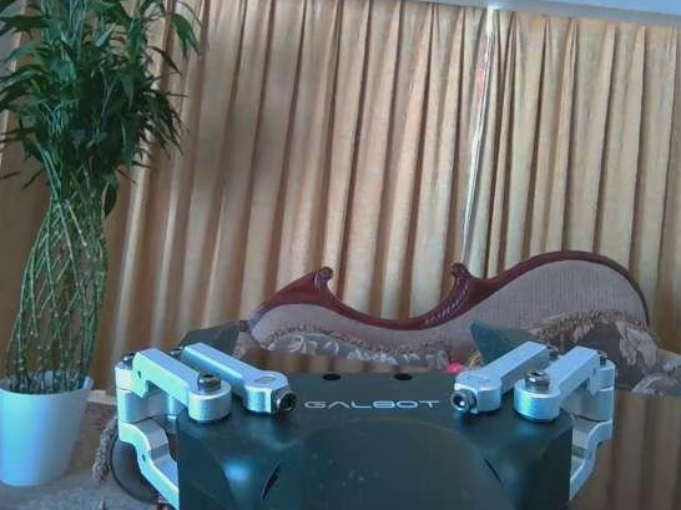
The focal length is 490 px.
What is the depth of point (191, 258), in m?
2.62
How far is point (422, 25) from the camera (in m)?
2.66
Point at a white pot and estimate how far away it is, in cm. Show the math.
Location: (36, 423)
Endpoints: (45, 394), (45, 481)
Apparent size = 481 − 394 = 87 px
Real size ≈ 33.7 cm
Depth = focal length × real size / apparent size = 490 × 33.7 / 87 = 189.8 cm
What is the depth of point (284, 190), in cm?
265.0
